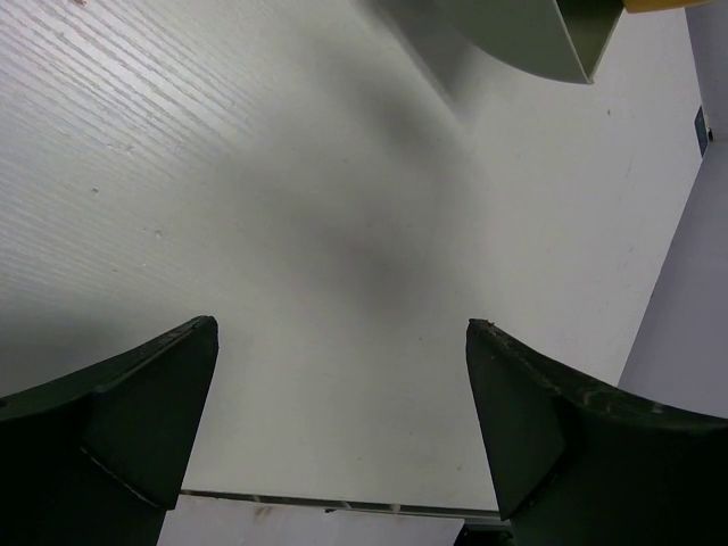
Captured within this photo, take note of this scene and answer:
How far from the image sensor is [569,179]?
0.486 meters

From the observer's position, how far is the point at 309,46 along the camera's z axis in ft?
0.842

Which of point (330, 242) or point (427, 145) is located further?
point (427, 145)

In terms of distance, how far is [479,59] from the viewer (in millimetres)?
351

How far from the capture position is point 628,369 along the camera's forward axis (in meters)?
0.769

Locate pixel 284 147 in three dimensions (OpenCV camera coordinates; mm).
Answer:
(-41, -76, 261)

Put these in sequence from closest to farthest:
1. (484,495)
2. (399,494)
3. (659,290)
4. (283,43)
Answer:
(283,43) → (399,494) → (484,495) → (659,290)

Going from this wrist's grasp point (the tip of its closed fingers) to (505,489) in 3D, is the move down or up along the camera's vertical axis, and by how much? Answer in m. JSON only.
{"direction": "down", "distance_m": 0.036}

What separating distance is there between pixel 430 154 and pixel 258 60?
14.9 centimetres

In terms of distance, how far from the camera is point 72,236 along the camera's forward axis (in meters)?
0.203

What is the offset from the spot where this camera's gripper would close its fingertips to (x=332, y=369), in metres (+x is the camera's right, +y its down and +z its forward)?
(-0.011, 0.050, 0.174)

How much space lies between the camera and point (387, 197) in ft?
1.051

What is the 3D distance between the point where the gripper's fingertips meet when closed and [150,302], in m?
0.131

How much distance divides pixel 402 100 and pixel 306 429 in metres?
0.242

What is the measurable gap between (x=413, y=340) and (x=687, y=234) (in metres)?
0.707

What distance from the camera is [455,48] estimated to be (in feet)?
1.090

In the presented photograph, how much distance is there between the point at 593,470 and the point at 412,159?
28.5cm

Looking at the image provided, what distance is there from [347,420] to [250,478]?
0.083m

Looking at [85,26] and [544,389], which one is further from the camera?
[85,26]

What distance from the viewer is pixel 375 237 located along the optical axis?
32.2cm

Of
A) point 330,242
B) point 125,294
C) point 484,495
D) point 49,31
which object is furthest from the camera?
point 484,495

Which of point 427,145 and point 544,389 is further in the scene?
point 427,145

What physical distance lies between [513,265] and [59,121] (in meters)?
0.390

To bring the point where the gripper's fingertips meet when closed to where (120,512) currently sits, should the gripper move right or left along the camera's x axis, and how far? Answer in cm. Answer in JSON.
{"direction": "left", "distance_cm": 4.3}

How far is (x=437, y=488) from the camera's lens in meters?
0.451

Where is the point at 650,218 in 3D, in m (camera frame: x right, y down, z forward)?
(0.452, -0.089, 0.677)

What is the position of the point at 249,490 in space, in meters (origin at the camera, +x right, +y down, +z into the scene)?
(-0.071, 0.144, 0.300)
